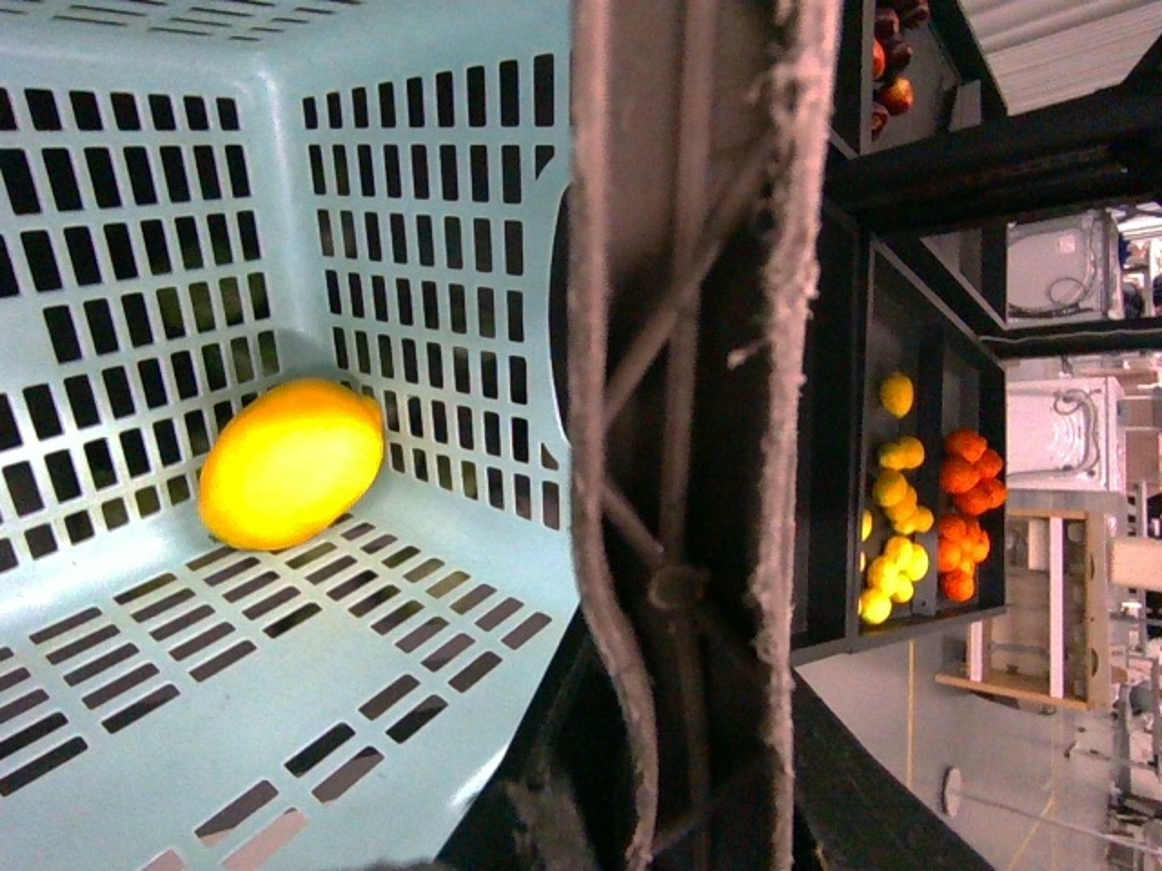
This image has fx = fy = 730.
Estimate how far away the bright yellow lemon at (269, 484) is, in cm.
15.0
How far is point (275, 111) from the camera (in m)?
0.15
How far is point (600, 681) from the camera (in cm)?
7.0
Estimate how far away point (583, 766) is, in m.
0.06
